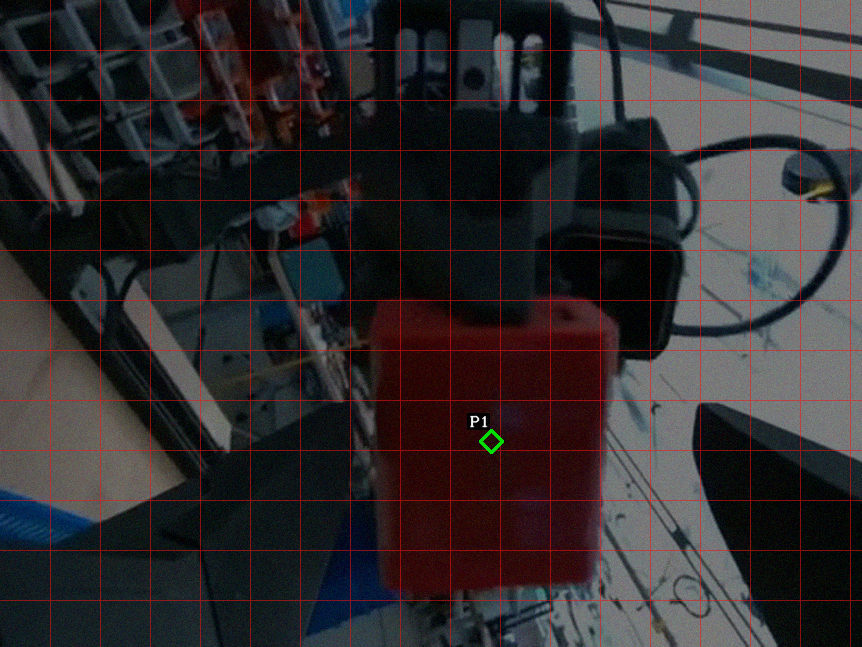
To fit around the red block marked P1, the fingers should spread 0.045 m.
